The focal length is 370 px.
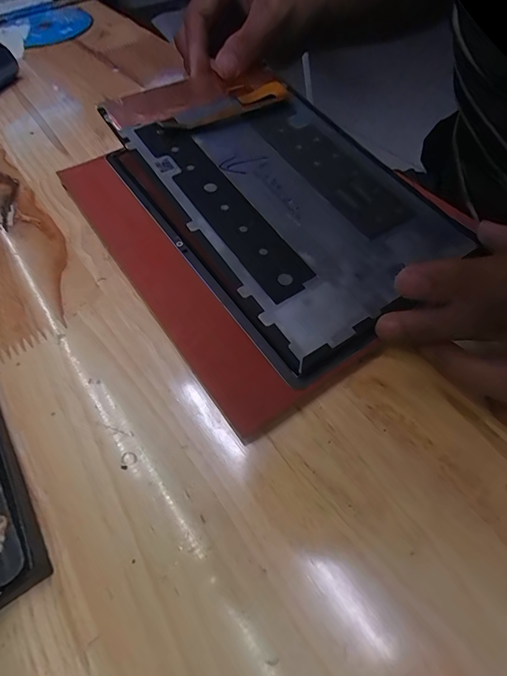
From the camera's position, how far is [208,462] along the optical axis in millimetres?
171

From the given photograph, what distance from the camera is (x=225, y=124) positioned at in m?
0.263

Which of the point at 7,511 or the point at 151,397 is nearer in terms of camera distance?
the point at 7,511

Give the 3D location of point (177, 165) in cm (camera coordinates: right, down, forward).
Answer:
(-4.8, -11.0, 24.0)

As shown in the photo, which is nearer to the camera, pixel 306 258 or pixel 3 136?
pixel 306 258

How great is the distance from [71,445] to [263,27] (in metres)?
0.310

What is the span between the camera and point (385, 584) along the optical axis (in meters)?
0.143

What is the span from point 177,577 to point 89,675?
0.133 feet

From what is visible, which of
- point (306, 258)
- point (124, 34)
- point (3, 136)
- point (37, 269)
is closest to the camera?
point (306, 258)

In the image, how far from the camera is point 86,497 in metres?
0.164

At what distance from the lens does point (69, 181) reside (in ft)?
0.909

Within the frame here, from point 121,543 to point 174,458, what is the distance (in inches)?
1.53

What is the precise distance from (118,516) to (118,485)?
0.043 feet

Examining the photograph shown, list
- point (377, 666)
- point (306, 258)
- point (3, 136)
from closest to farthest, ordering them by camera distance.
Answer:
point (377, 666) < point (306, 258) < point (3, 136)

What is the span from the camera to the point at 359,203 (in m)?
0.233

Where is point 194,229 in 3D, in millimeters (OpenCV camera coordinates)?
(-34, -63, 215)

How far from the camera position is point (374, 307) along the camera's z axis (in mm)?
196

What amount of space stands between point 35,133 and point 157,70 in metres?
0.170

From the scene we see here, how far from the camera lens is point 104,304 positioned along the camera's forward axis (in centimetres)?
22.3

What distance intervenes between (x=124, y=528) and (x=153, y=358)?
82 mm

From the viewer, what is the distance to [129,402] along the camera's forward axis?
0.188 metres

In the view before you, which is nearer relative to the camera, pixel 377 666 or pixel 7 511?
pixel 377 666

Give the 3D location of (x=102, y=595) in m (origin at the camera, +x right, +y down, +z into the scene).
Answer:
(-0.058, 0.100, 0.145)
